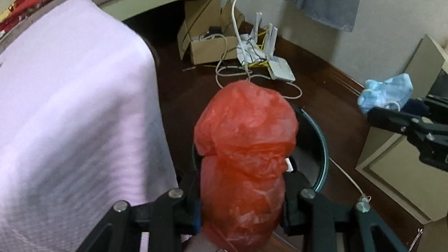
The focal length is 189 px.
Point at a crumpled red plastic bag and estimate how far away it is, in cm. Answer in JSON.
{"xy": [247, 147], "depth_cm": 7.9}
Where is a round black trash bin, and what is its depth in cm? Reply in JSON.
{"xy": [320, 147], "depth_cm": 31.3}
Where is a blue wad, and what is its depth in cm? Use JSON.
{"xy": [385, 91], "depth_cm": 13.9}
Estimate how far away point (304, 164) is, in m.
0.384
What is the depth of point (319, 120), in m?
0.665
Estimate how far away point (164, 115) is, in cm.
62.0
